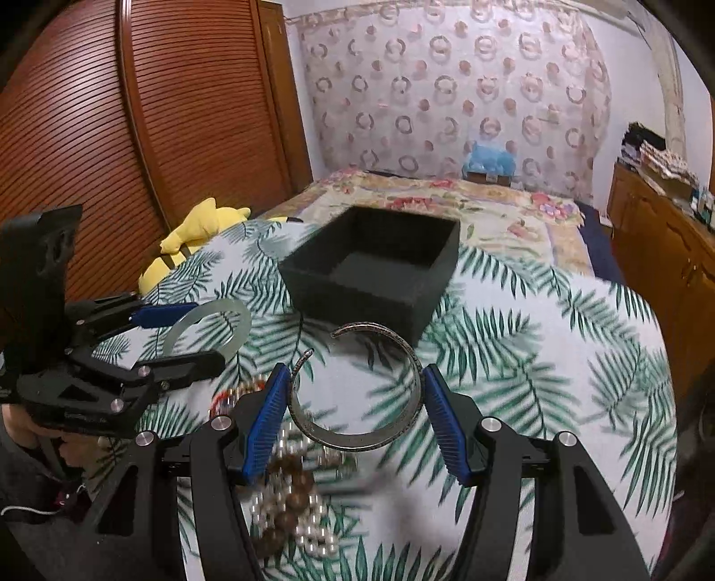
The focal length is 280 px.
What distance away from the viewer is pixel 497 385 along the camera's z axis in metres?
0.18

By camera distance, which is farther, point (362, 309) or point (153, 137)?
point (153, 137)

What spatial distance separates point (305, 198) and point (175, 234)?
71.3cm

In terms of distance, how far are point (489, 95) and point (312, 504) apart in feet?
7.06

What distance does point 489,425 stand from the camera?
2.88 inches

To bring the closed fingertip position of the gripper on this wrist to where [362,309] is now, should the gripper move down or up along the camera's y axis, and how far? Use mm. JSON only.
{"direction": "up", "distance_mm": 31}

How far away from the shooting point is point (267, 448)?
0.264ft

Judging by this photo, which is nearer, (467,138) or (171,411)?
(171,411)

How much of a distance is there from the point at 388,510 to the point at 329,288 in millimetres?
164

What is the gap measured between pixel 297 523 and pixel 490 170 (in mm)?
2030

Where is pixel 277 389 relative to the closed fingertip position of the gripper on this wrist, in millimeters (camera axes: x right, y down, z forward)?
(-32, -2, -28)

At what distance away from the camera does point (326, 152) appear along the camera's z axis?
215.6cm

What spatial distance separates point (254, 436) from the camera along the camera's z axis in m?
0.07

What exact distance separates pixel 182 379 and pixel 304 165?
2.44m

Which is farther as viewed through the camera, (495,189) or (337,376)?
(495,189)

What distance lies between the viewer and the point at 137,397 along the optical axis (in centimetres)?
9.4

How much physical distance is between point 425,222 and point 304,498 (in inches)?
10.20

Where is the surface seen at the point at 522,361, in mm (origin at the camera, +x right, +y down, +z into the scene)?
(134, 48, 189)

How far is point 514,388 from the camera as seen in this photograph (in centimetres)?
17.4

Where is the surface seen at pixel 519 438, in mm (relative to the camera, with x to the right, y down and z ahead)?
(50, 42, 65)

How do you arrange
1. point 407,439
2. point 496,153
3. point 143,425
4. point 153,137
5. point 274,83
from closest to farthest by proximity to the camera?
point 407,439 < point 143,425 < point 153,137 < point 274,83 < point 496,153

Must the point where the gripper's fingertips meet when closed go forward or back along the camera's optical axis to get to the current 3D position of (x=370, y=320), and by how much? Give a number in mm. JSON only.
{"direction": "forward", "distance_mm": 84}

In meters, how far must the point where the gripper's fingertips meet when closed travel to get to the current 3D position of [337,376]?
0.09

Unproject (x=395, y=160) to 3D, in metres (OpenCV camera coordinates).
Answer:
(0.314, -1.111, 1.959)

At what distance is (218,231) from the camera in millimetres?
691

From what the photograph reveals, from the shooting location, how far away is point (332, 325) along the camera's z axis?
25.2 centimetres

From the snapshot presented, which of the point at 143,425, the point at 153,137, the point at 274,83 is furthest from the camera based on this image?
the point at 274,83
